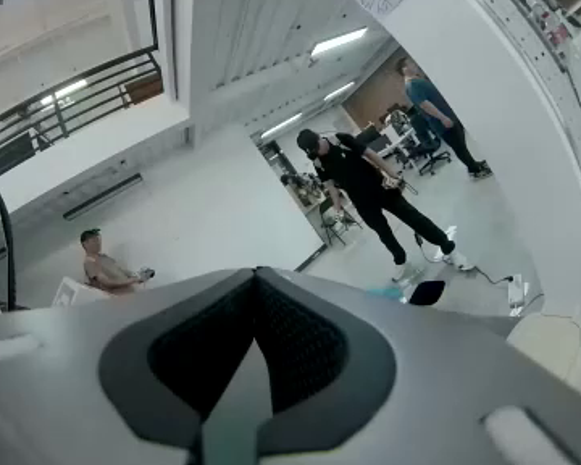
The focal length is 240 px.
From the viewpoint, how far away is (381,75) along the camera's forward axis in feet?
13.764

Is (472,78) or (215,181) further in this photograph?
(215,181)

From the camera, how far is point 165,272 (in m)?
3.202

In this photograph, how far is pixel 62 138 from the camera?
198.2cm

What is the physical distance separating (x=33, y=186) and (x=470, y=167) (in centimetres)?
491.8

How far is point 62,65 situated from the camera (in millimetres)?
2102

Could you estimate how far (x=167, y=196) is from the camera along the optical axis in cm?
322.4

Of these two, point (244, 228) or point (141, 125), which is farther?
point (244, 228)

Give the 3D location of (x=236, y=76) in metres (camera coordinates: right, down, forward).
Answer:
(-0.674, -1.963, 2.613)

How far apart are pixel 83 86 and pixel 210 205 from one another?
7.859 ft

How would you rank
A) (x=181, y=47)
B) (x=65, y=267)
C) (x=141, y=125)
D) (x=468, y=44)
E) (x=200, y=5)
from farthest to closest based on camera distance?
(x=65, y=267)
(x=141, y=125)
(x=181, y=47)
(x=200, y=5)
(x=468, y=44)

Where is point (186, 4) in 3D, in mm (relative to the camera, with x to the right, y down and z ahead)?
(-648, -1405, 992)

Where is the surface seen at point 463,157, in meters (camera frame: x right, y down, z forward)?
(2.016, -0.722, 2.454)

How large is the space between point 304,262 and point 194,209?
73.27 inches

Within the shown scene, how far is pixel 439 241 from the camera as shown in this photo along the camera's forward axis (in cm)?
193.6

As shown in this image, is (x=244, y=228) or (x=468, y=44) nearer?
(x=468, y=44)

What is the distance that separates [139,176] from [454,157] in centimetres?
465.5

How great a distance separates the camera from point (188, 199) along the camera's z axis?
3.339m

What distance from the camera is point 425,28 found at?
1.434 feet

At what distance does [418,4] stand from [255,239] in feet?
11.333

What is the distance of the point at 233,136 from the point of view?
3.631 m

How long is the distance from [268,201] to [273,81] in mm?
1812

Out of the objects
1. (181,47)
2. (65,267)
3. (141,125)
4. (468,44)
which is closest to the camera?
(468,44)
